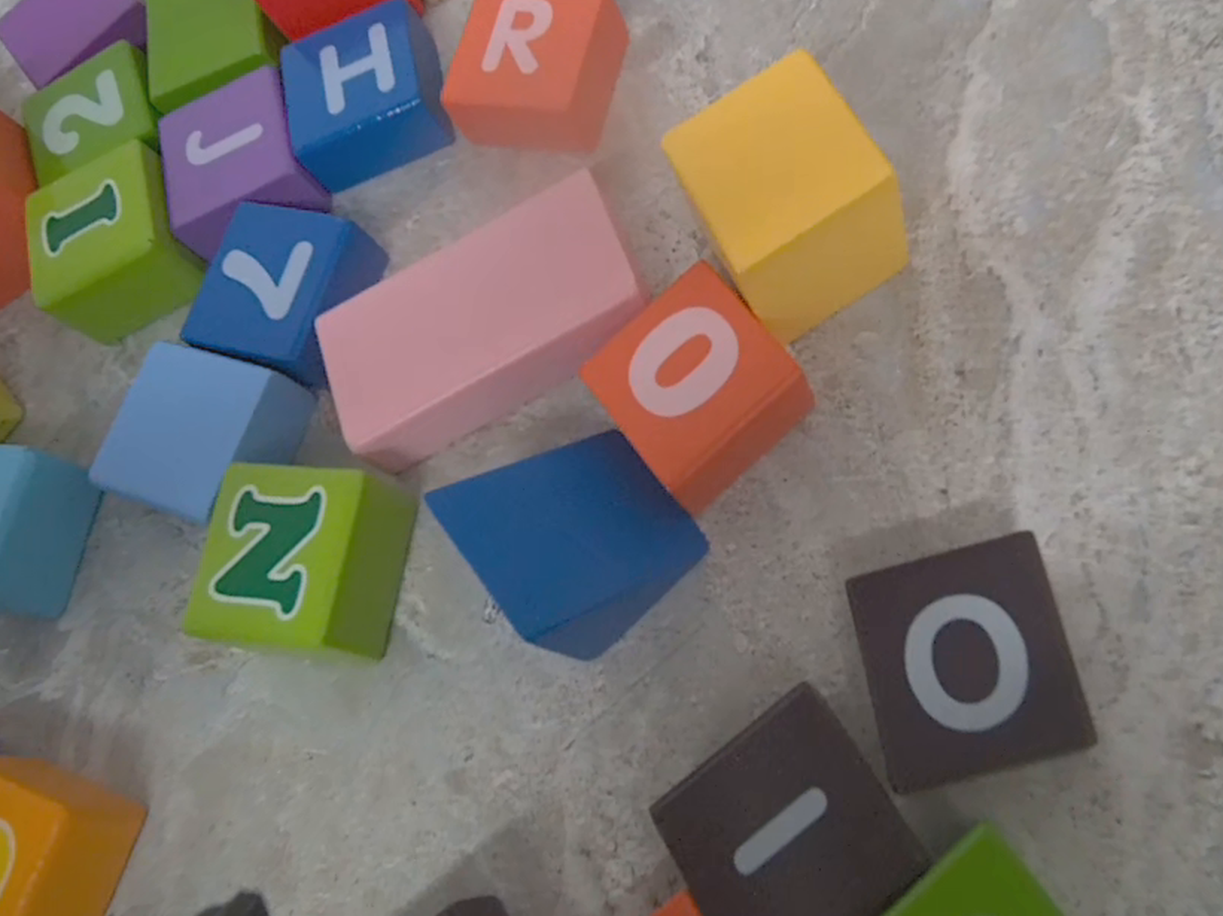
Operator: Scrolling through this picture from its lower end, which of the cube seen at (781, 164) or the plain pink block seen at (483, 325) do you come across first?
Robot: the plain pink block
Operator: If the image's left-right axis were kept as is, which side of the plain pink block seen at (483, 325) would the cube seen at (781, 164) be on: right or left?
Robot: right
Operator: If the plain pink block seen at (483, 325) should be pushed toward the cube seen at (781, 164), do the fingers go on its right or left side in the camera image?
Robot: left
